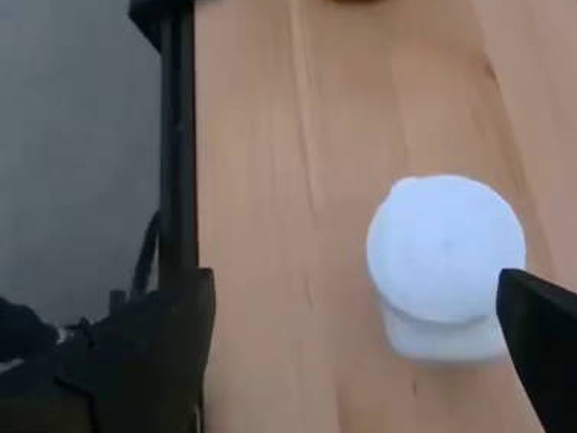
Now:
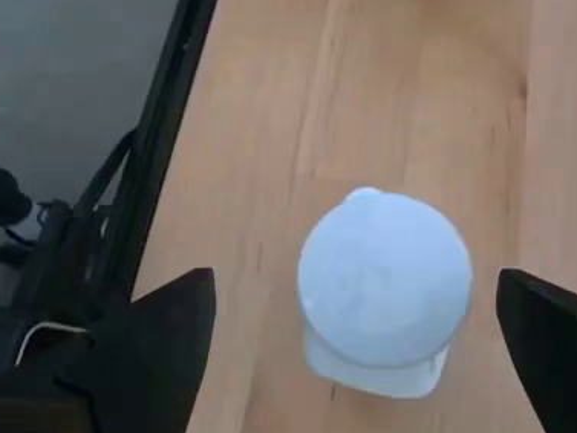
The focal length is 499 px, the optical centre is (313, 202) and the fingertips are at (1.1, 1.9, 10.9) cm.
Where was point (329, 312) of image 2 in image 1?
[410, 290]
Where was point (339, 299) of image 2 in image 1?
[416, 277]
